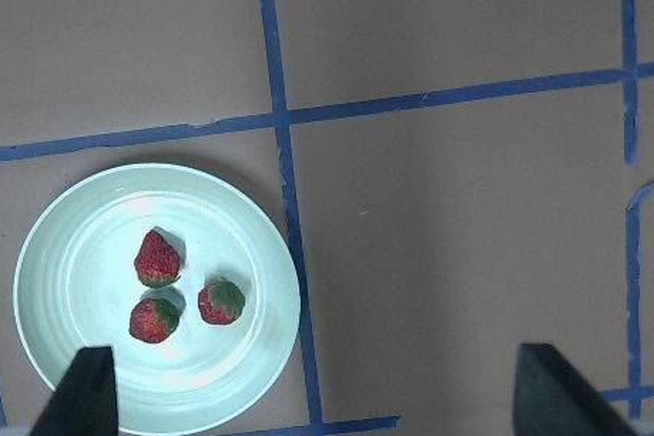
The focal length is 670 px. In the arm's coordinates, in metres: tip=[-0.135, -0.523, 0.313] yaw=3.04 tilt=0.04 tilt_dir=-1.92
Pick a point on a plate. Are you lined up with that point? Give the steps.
Plate: at (71, 274)
Spot straight below the gripper: (289, 180)
Gap right in the picture ~ -0.156 m
Gap up in the picture ~ -0.066 m
Picture right, in the arm's axes = (cos(yaw), sin(yaw)) = (cos(3.04), sin(3.04)) = (-0.995, 0.101)
Picture up, in the arm's axes = (-sin(yaw), cos(yaw)) = (-0.101, -0.995)
Move = gap right * picture right + gap up * picture up = -0.156 * (-0.995, 0.101) + (-0.066) * (-0.101, -0.995) = (0.162, 0.050) m
Goal = tip + move = (-0.135, -0.523) + (0.162, 0.050) = (0.027, -0.473) m
Length of the move = sqrt(0.162**2 + 0.050**2) = 0.170 m
Lined up (within 0.02 m)? 0.170 >= 0.02, so no
